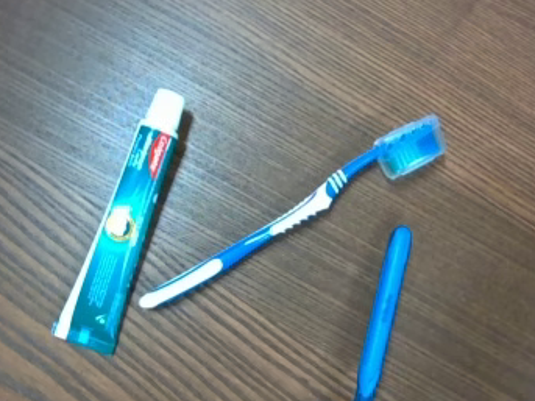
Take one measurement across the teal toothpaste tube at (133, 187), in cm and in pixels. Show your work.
Physical size: about 14.4 cm
Endpoints: (81, 345), (166, 91)
Apparent size = sqrt((166 - 81)^2 + (345 - 91)^2) = 268 px
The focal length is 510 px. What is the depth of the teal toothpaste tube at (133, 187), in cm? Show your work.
Depth = focal length * physical size / apparent size = 510 * 14.4 / 268 = 27.4 cm
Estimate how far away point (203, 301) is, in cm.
27.9
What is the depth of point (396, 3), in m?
0.292
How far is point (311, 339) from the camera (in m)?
0.276
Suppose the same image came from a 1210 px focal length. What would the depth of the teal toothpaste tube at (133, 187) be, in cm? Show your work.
Depth = focal length * physical size / apparent size = 1210 * 14.4 / 268 = 65.0 cm
